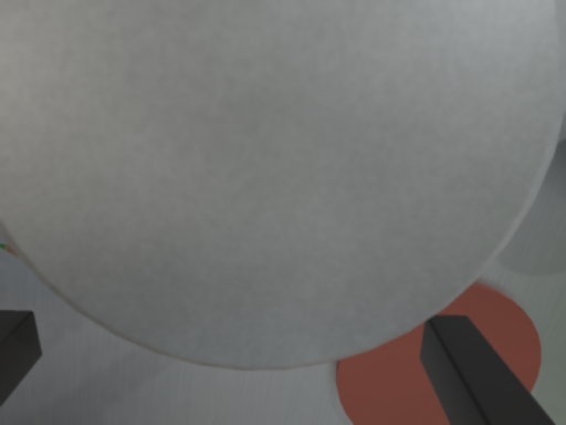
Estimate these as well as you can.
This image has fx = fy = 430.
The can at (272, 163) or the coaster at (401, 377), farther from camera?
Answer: coaster
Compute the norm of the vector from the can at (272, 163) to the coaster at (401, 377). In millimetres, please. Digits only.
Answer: 176
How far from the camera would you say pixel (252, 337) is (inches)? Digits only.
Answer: 2.3
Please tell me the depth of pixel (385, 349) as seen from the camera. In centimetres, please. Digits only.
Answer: 19.0
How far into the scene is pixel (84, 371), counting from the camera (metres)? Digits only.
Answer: 0.192
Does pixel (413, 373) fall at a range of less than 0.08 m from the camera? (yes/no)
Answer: No
